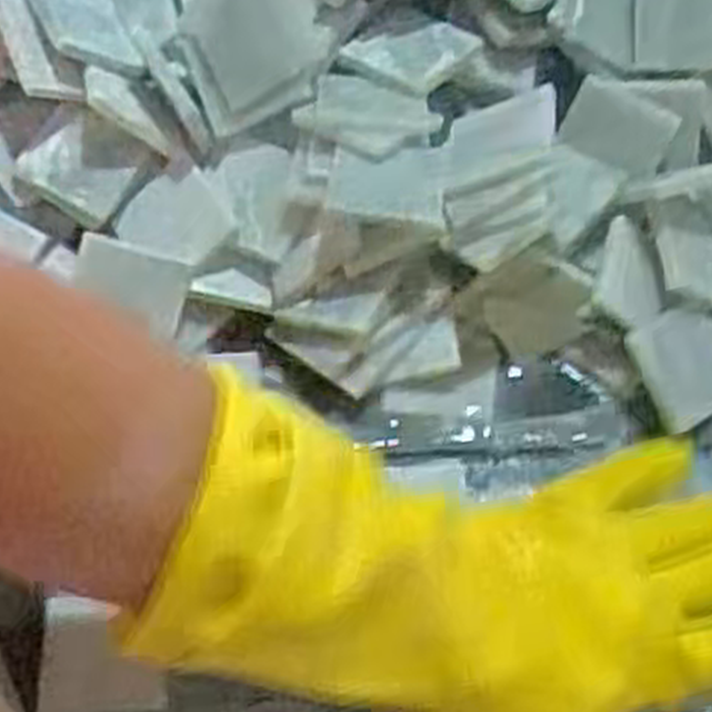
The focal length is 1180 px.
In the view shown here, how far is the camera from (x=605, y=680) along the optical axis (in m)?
0.415

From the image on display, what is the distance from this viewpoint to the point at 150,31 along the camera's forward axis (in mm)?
560

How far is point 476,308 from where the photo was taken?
1.743 ft

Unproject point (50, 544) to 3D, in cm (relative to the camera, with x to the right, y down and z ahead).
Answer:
(-9.3, 5.8, 35.7)

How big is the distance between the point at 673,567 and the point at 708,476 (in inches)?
2.43

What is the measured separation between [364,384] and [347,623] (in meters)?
0.173

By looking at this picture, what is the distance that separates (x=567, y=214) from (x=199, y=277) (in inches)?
6.66

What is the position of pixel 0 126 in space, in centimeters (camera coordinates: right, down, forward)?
(-16.7, -10.7, 56.1)

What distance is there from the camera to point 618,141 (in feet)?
1.794

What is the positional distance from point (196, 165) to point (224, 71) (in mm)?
46

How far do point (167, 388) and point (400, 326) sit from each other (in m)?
0.187

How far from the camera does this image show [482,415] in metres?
0.540

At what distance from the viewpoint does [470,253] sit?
20.18 inches

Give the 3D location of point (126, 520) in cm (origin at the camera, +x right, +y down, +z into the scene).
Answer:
(-6.8, 4.9, 34.9)

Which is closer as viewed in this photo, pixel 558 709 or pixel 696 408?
pixel 558 709

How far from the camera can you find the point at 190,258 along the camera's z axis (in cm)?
54.6

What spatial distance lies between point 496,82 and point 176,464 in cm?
28.7

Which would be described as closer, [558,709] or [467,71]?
[558,709]

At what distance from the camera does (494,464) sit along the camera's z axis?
53.1 centimetres

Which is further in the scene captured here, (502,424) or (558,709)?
(502,424)

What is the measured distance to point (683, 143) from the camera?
1.766 ft
